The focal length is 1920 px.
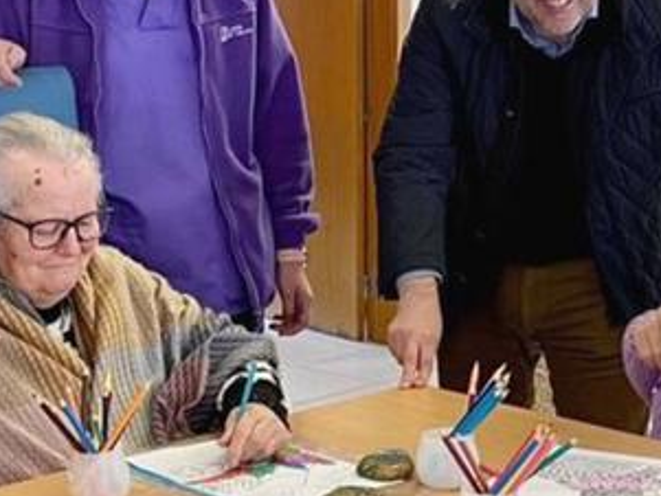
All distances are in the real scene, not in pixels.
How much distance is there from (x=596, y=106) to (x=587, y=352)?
1.25 ft

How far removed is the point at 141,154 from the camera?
9.70 feet

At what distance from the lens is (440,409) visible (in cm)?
261

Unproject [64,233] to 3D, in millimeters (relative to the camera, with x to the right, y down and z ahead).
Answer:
(-336, -18, 2428)

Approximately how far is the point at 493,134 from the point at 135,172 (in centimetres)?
55

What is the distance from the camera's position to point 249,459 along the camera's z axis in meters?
2.36

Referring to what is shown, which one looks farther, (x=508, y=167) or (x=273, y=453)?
(x=508, y=167)

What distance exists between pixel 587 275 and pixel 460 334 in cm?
24

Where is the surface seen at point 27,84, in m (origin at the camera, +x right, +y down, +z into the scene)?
(-0.44, -0.24, 2.82)

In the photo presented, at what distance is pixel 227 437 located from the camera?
7.84ft

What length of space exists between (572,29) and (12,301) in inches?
37.2

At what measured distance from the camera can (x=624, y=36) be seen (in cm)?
286

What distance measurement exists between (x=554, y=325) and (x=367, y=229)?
3017 mm

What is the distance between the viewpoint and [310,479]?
7.51ft

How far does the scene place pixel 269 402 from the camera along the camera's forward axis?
8.23ft

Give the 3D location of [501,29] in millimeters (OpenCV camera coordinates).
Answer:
(261, -333, 2916)

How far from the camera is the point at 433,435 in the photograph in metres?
2.27

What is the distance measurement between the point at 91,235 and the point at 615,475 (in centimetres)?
73

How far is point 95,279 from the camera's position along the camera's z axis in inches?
101

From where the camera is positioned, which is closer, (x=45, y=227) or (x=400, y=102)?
(x=45, y=227)
